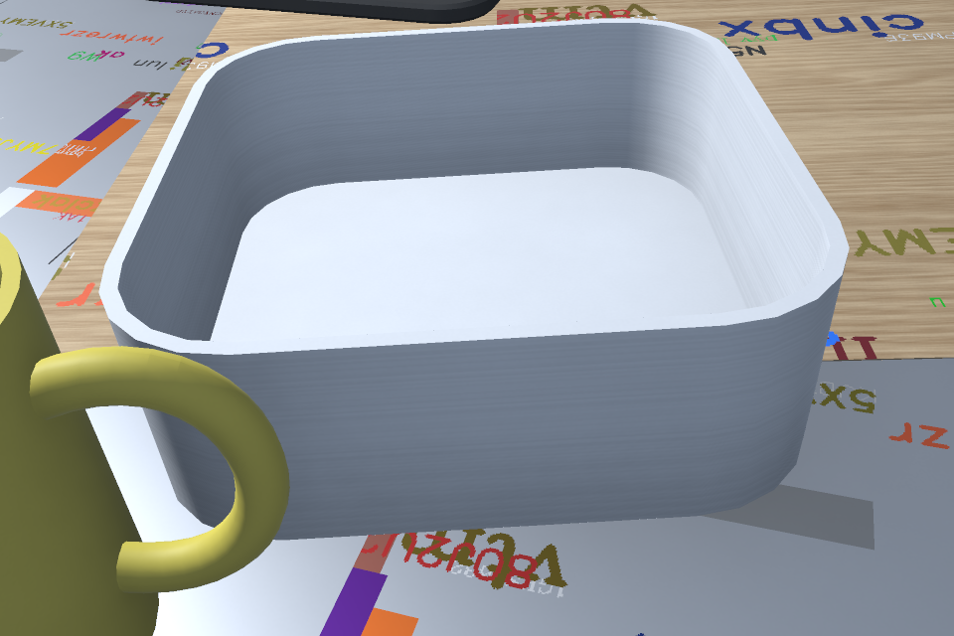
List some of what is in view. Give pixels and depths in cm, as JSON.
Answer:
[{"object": "bin", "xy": [486, 236], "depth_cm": 30.6}]

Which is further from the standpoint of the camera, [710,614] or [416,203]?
[416,203]

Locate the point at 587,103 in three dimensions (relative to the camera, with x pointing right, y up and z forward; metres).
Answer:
(0.039, 0.075, 0.323)

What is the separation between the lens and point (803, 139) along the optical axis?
35.4 cm

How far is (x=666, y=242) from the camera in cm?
29.8

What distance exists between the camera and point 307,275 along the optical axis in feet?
0.96

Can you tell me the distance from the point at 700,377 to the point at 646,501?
0.04 metres

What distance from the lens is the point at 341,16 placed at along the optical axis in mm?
481

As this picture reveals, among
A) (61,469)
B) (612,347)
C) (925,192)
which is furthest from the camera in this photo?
(925,192)

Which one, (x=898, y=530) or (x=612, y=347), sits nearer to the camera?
(x=612, y=347)

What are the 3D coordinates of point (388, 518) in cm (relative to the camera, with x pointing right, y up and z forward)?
(-2.0, -4.6, 21.2)

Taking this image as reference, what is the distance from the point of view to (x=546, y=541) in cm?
21.2

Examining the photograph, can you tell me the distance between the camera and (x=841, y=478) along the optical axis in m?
0.22

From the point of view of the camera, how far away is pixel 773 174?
238 millimetres

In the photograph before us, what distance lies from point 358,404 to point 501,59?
0.540 feet

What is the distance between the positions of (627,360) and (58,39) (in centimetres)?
41.2

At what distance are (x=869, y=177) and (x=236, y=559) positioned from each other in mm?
259

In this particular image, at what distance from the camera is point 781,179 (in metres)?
0.23
